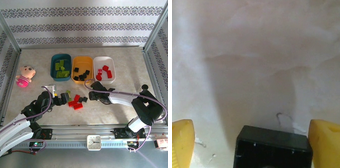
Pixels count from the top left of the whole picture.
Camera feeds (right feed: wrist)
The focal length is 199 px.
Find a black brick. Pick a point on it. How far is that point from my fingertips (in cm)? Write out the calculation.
Where the fingertips would meet: pixel (251, 129), depth ≈ 9.3 cm
Black brick: pixel (273, 151), depth ≈ 8.2 cm
Ahead = object depth - fingertip depth = 8.2 - 9.3 = -1.1 cm
Right of the fingertips ≈ 0.9 cm
Down from the fingertips ≈ 0.5 cm
Distance = sqrt(ahead^2 + right^2 + down^2) = sqrt((-1.1)^2 + 0.9^2 + 0.5^2) = 1.5 cm
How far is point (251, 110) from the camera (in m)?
0.11
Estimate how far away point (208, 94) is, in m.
0.11
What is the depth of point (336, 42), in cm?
10.3
